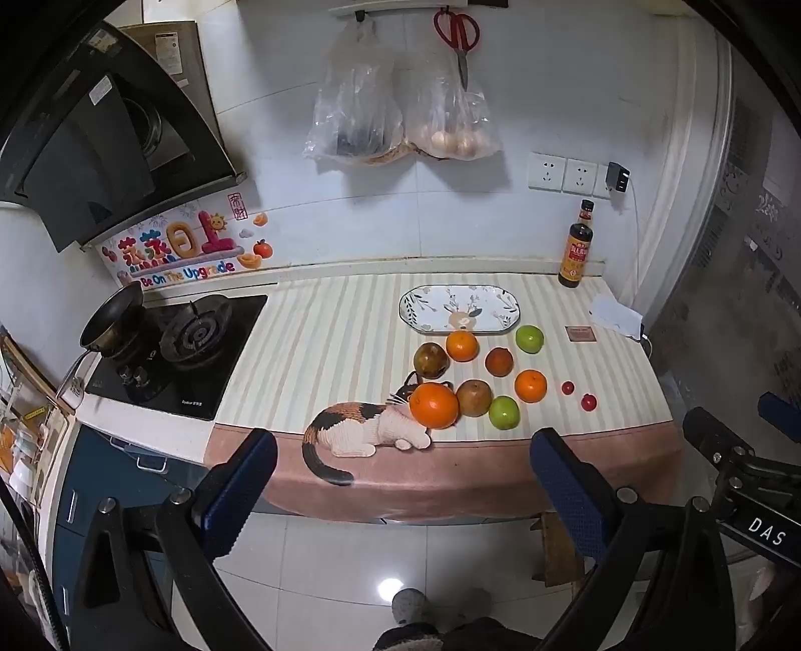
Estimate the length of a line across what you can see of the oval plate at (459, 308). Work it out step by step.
True size ≈ 27.6 cm
Edge pixels: (398, 310), (520, 309)
Size in the image = √((520 − 398)² + (310 − 309)²) = 122 px
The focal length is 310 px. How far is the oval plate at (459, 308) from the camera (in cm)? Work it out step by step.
Depth = focal length × true size ÷ size in the image = 310 × 27.6 ÷ 122 = 70.1 cm
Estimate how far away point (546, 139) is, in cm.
50.7
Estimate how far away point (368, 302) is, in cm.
74.5
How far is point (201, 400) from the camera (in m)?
0.574
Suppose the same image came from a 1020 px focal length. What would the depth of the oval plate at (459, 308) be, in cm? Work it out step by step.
Depth = focal length × true size ÷ size in the image = 1020 × 27.6 ÷ 122 = 230.8 cm
